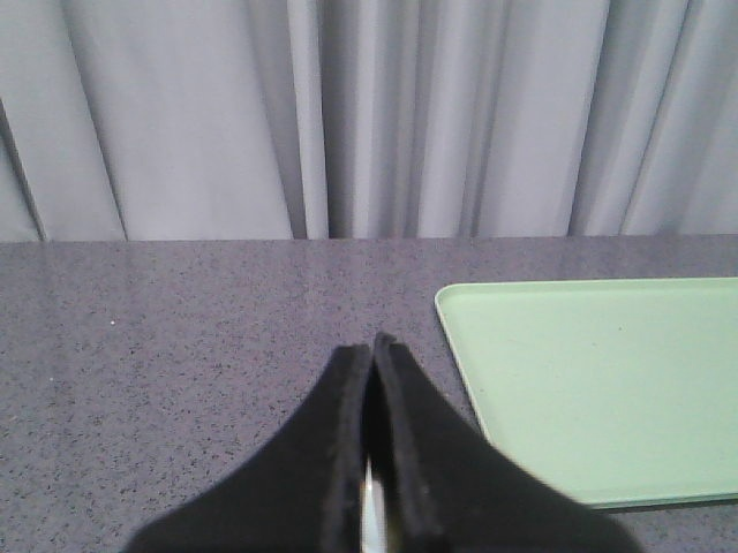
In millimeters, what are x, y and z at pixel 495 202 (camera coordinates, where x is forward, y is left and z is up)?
(719, -159, 62)

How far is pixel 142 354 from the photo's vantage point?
484 mm

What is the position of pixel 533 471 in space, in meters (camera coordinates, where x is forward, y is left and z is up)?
(0.379, -0.109, -0.147)

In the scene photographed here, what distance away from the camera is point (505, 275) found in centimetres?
62.4

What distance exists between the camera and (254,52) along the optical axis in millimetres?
598

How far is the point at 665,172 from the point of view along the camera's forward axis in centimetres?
70.4

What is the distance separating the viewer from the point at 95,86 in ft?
1.97

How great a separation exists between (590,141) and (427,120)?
0.21 m

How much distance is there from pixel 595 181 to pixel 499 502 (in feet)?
2.33

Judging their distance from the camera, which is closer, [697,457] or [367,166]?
[697,457]

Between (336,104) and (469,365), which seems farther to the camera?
(336,104)

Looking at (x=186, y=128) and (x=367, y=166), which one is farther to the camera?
(x=367, y=166)

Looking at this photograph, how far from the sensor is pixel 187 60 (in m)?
0.59

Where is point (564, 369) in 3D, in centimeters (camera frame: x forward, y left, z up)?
(47.3, -16.2, -9.9)

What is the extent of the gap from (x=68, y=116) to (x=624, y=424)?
0.60 m

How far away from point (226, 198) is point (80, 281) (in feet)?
0.58

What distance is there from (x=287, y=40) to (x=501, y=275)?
343 millimetres

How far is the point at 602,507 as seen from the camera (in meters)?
0.35

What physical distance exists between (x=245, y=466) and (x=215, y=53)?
0.58 metres

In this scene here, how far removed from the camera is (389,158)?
0.68 meters

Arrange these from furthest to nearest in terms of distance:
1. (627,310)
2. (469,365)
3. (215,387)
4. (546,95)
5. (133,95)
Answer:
1. (546,95)
2. (133,95)
3. (627,310)
4. (469,365)
5. (215,387)

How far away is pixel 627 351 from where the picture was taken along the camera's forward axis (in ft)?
1.63

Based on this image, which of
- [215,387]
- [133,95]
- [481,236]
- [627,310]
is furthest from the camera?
[481,236]
